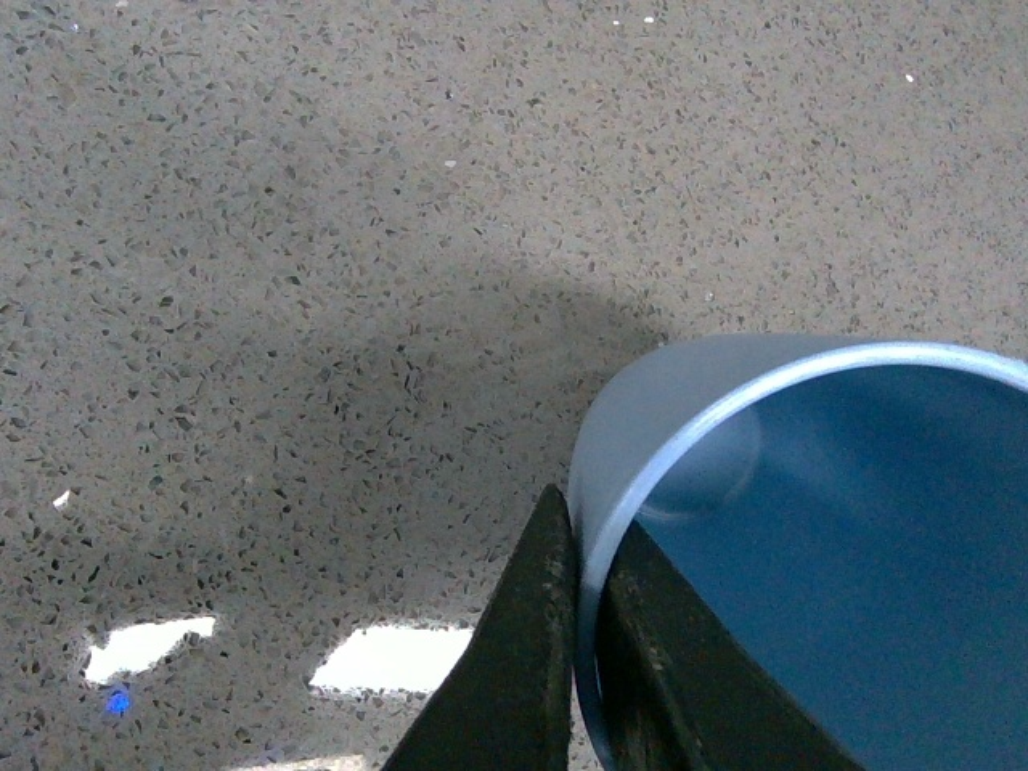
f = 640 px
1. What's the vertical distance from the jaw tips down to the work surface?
The drop is 2.9 inches.
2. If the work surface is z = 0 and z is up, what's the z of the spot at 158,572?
Its height is 0.0 inches.
